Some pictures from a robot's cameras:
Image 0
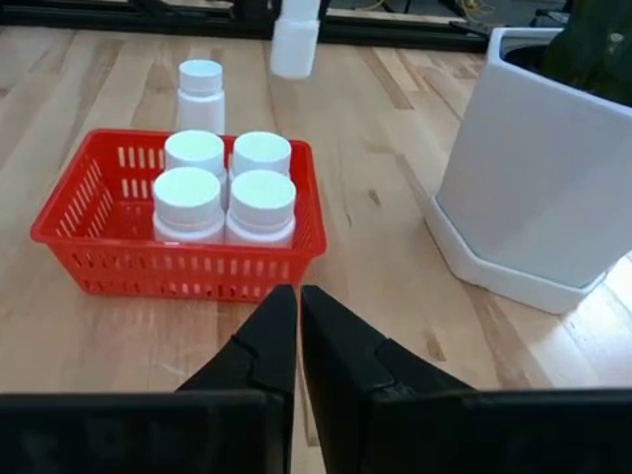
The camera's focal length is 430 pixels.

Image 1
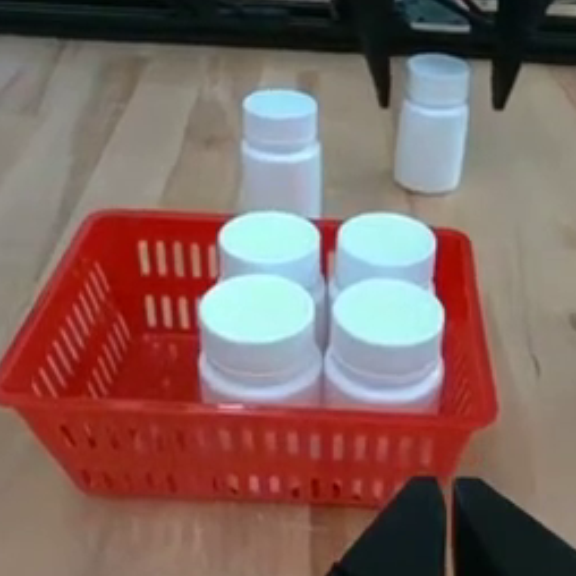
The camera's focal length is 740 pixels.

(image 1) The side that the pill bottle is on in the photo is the right.
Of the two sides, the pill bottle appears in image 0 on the left.
